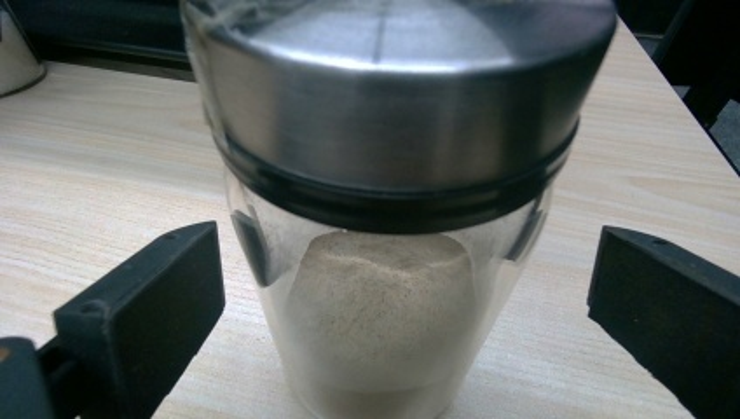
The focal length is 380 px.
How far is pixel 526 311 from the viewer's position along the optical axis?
0.672ft

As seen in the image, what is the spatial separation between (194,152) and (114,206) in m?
0.072

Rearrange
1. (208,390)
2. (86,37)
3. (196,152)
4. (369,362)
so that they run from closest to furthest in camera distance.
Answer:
(369,362), (208,390), (196,152), (86,37)

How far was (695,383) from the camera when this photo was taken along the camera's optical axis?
0.069 meters

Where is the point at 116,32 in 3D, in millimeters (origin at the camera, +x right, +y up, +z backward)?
(-289, 202, -429)

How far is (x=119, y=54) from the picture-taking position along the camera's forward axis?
0.428 metres

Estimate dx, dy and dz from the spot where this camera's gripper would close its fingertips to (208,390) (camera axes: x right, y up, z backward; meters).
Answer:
(-0.081, -0.075, -0.057)

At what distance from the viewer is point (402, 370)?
0.369 ft

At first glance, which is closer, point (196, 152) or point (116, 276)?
point (116, 276)

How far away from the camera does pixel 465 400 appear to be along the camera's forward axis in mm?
170

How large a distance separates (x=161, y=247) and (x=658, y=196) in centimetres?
32.7

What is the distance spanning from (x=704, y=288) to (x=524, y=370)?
5.17 inches

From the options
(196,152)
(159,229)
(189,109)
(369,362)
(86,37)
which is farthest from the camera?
(86,37)

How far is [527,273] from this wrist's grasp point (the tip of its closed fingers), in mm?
143

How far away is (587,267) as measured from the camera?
228 mm

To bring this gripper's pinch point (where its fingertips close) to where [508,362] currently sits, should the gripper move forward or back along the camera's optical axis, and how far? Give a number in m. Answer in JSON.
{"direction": "forward", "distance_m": 0.072}

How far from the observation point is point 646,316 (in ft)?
0.257

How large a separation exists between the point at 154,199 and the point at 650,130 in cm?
42.3

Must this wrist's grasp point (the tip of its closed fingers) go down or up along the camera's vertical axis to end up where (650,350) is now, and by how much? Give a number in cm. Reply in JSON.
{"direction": "down", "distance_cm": 2.3}

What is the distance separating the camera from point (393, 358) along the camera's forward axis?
10.7cm

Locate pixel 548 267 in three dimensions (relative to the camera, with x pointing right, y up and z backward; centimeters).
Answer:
(10.8, -3.5, -22.7)

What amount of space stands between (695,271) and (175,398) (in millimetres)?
189

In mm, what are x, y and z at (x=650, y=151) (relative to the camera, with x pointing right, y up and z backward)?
(241, 50, -323)

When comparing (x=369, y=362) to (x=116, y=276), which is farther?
(x=369, y=362)

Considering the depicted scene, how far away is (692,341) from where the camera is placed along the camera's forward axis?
0.228 ft

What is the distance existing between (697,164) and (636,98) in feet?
0.377

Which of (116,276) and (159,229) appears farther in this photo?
(159,229)
